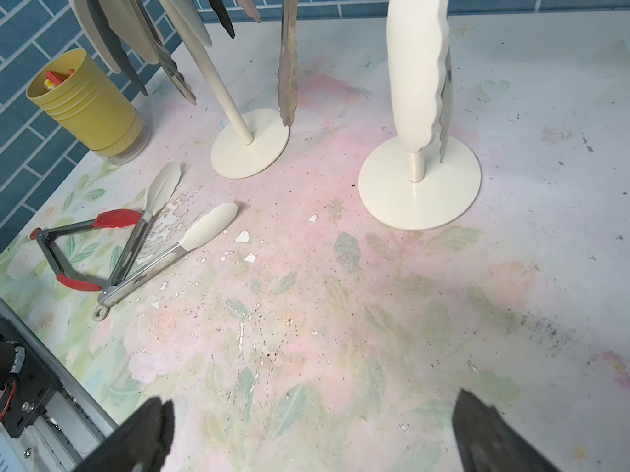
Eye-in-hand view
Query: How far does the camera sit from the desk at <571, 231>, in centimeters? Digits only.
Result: 31.5
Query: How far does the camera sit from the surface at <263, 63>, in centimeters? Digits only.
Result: 59.9
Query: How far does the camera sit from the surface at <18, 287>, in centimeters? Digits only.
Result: 50.7
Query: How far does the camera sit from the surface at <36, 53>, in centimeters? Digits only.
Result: 57.3
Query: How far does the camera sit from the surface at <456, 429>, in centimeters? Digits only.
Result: 9.4
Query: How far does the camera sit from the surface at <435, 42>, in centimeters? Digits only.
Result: 15.1
